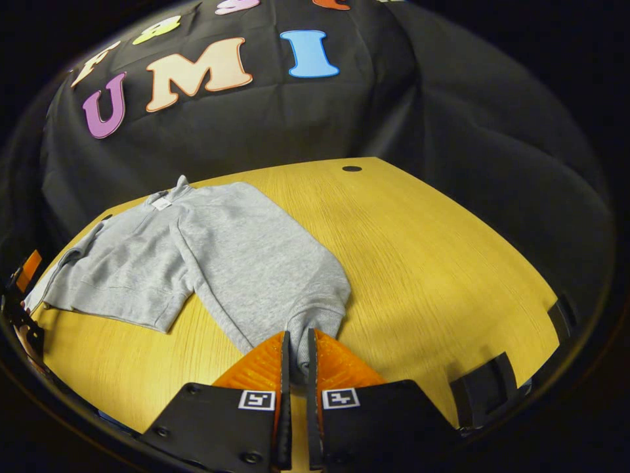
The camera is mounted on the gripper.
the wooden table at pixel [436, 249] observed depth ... 24.7cm
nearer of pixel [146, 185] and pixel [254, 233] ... pixel [254, 233]
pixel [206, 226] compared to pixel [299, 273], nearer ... pixel [299, 273]
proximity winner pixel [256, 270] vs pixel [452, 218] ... pixel [256, 270]
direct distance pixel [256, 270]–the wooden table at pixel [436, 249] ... 23.0cm
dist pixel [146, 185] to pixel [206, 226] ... 57.8cm
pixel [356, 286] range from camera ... 20.8cm
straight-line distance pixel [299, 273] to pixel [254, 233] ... 11.4cm
